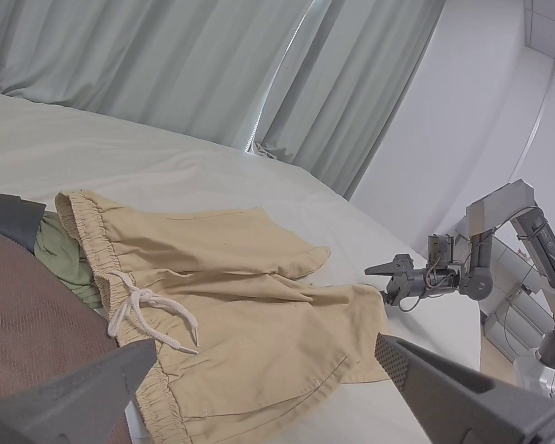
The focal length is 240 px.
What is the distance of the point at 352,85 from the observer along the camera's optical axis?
158.6 centimetres

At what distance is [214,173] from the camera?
0.753m

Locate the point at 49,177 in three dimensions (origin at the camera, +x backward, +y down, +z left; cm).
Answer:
(-31.1, -8.3, 41.1)

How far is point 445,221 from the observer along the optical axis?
1977 mm

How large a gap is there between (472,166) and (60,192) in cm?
256.9

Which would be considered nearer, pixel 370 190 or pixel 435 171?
pixel 435 171

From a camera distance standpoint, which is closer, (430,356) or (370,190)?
(430,356)

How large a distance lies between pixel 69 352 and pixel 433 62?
9.412 ft

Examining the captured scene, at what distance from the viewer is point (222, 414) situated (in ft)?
0.547

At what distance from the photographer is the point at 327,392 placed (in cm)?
22.6

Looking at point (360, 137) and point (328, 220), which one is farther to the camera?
point (360, 137)

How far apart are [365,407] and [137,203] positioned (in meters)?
0.487

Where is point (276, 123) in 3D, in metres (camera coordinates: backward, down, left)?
(-1.477, -0.646, 0.004)

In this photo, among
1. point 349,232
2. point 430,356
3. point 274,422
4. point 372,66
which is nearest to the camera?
point 430,356

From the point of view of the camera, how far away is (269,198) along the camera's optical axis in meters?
0.776

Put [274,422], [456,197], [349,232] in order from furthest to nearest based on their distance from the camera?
[456,197] > [349,232] > [274,422]

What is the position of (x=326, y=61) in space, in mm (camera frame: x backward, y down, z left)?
(-1323, -1023, -326)

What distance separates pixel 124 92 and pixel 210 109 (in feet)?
1.464

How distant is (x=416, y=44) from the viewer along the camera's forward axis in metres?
1.674

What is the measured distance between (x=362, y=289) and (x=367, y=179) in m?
2.085

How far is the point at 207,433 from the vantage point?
145 millimetres

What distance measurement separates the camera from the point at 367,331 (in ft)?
1.234

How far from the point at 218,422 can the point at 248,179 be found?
0.783m
